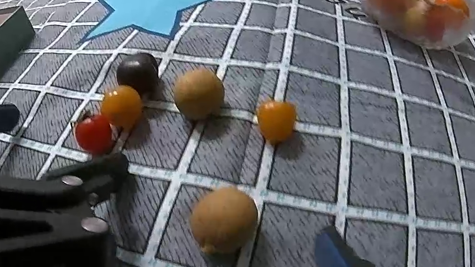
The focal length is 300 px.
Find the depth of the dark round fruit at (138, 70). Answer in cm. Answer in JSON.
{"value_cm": 15.7}

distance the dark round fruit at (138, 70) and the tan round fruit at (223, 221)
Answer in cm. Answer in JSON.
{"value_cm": 9.9}

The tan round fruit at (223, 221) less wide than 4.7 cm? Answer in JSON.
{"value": true}

